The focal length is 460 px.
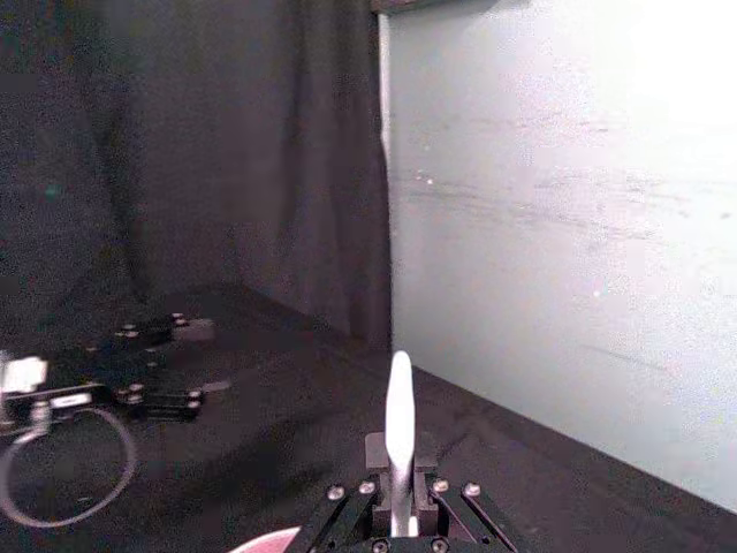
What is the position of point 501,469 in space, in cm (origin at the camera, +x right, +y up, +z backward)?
(12.0, -17.3, -40.5)

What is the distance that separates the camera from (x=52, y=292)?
2.362 ft

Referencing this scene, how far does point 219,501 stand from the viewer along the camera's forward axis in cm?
38.2

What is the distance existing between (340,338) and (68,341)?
16.06 inches

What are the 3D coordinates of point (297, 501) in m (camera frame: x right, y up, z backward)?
(-0.059, -0.189, -0.380)

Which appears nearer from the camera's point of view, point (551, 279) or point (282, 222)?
point (551, 279)

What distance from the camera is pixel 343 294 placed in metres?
0.98

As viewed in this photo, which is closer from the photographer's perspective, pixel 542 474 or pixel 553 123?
pixel 542 474

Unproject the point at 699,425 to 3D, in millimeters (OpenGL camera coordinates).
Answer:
(469, -210, -635)

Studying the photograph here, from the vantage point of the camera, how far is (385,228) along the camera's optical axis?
0.92m

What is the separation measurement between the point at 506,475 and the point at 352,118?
0.67 meters

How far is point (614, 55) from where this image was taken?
23.26 inches

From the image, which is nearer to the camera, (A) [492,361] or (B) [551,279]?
(B) [551,279]

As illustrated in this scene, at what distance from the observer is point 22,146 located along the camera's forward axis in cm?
64.1

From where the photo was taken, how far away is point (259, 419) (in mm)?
481

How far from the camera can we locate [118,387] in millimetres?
343

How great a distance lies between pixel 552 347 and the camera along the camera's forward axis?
30.06 inches

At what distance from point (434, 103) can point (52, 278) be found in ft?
2.29

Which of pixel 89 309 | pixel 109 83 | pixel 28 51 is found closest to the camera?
pixel 28 51

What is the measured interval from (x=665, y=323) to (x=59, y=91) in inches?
36.30

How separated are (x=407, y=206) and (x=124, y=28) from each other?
554mm

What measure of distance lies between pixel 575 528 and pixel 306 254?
0.69 meters

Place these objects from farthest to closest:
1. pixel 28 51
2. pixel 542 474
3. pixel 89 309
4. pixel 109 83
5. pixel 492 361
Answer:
1. pixel 492 361
2. pixel 89 309
3. pixel 109 83
4. pixel 28 51
5. pixel 542 474
